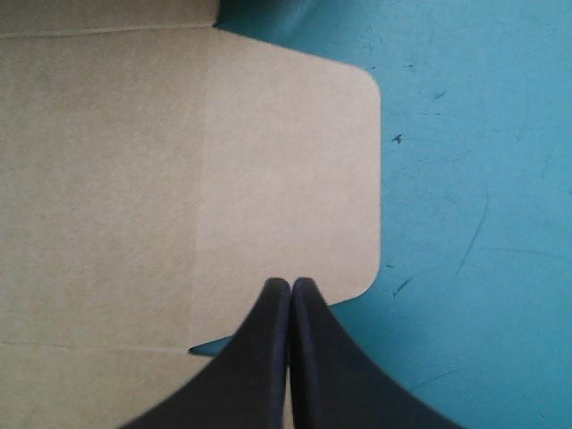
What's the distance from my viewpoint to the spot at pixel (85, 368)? 0.226 m.
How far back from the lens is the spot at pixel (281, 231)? 0.233 m.
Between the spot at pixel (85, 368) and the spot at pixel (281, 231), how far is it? 0.121 m.
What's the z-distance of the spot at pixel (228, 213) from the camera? 0.237 m.
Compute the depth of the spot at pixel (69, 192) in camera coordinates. 0.247 m.
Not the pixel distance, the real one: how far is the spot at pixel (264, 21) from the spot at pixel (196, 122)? 0.071 m.
